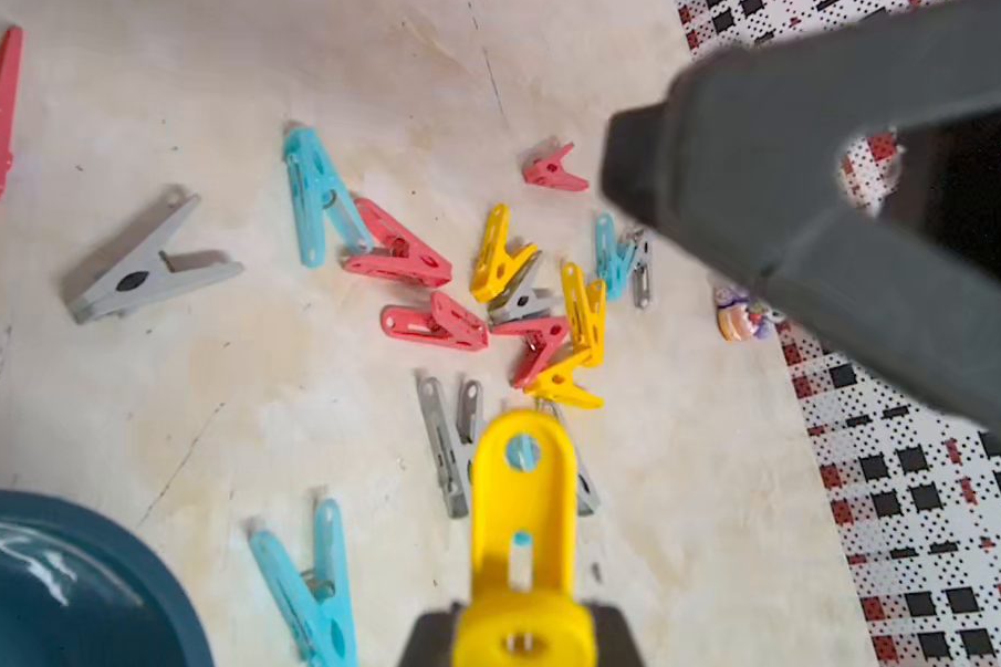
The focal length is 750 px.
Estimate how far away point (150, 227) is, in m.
0.254
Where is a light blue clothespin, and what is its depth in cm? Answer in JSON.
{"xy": [314, 601], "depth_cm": 24.3}
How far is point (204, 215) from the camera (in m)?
0.271
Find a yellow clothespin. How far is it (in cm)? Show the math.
Pixel: (528, 642)
Edges: (452, 654), (595, 654)
Size in pixels = 595 - 452 = 143 px
Real size ≈ 1.5 cm
Depth = focal length · real size / size in pixels = 750 · 1.5 / 143 = 7.9 cm
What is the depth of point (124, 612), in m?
0.160
